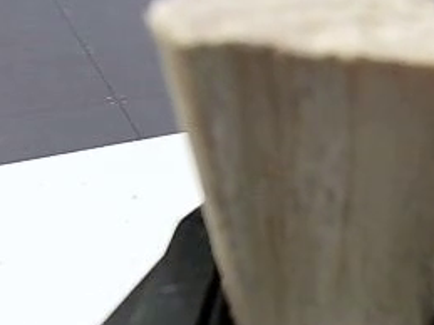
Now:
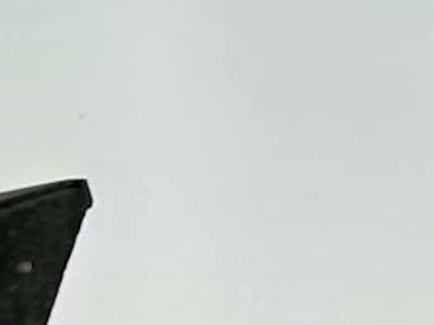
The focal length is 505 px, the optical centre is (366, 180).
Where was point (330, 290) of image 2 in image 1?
out of view
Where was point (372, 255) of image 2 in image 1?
out of view
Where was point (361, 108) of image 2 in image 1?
out of view
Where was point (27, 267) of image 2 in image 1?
on the gripper
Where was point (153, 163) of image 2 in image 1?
out of view
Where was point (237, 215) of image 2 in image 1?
out of view
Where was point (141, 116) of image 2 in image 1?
out of view
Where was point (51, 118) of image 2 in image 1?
out of view
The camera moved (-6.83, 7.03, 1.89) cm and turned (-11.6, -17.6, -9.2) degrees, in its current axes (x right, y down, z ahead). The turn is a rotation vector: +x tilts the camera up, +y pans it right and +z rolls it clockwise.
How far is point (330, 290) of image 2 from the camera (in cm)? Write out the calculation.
Match in image 1: out of view, so can't triangulate
Estimated depth ≈ 20.6 cm
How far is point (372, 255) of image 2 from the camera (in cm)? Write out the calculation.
Match in image 1: out of view, so can't triangulate
Estimated depth ≈ 21.9 cm
